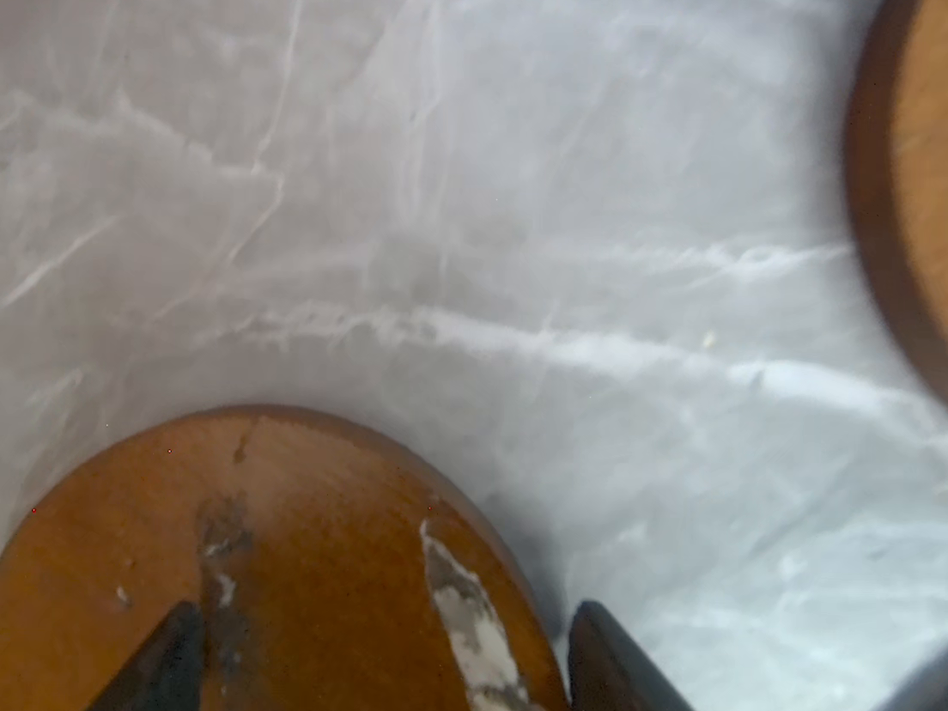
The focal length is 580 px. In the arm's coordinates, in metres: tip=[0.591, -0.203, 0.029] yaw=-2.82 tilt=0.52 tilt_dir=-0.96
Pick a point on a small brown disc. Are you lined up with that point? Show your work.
Small brown disc: at (264, 587)
Spot straight below the gripper: (383, 642)
Gap right in the picture: about -0.018 m
Gap up in the picture: about 0.009 m
Picture right, in the arm's axes = (cos(yaw), sin(yaw)) = (cos(-2.82), sin(-2.82)) = (-0.949, -0.316)
Picture up, in the arm's axes = (-sin(yaw), cos(yaw)) = (0.316, -0.949)
Move = gap right * picture right + gap up * picture up = -0.018 * (-0.949, -0.316) + 0.009 * (0.316, -0.949) = (0.020, -0.003) m
New position = tip + move = (0.591, -0.203) + (0.020, -0.003) = (0.611, -0.206) m
Distance to move = sqrt(0.020^2 + (-0.003)^2) = 0.02022 m
Lined up (within 0.02 m)? 0.02022 >= 0.02, so no
